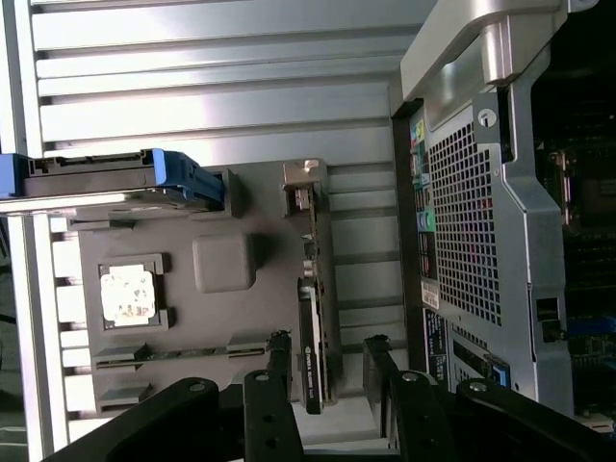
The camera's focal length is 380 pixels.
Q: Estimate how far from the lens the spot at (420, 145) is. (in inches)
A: 12
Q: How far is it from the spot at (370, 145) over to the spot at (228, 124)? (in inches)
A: 5
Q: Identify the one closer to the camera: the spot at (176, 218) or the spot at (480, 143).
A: spot at (480, 143)
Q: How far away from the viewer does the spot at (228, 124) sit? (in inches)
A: 13
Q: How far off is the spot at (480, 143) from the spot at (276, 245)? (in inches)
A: 7
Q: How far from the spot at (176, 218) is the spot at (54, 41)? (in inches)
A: 8
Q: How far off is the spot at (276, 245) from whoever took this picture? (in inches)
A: 13
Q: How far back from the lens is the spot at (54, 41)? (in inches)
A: 13
